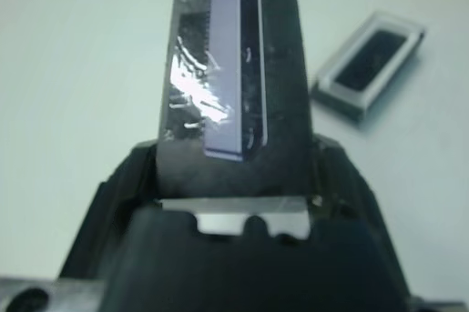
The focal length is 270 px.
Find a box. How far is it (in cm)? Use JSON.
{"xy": [236, 134], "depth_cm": 9.6}
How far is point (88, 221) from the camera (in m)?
0.07
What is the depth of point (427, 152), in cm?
19.7
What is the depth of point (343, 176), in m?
0.09
